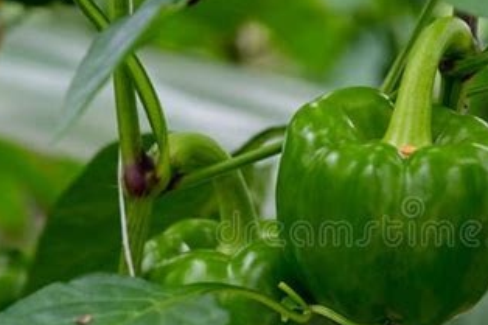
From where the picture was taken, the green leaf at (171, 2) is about 67.4 cm away.
